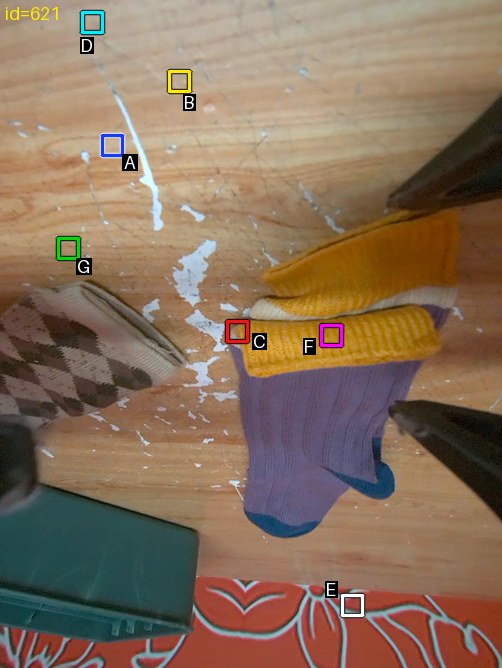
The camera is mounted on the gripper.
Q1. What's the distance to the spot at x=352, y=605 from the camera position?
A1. ~51.9cm

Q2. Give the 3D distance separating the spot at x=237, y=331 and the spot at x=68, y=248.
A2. ~8.8cm

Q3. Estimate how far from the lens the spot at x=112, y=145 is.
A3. ~10.3cm

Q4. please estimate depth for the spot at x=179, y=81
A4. ~9.0cm

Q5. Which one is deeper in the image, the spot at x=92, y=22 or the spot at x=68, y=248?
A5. The spot at x=68, y=248

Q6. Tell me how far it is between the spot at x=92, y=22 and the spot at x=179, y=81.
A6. ~2.9cm

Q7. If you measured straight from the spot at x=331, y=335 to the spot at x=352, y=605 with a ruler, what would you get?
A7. ~61.2cm

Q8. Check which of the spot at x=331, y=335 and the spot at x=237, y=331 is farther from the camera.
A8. The spot at x=237, y=331

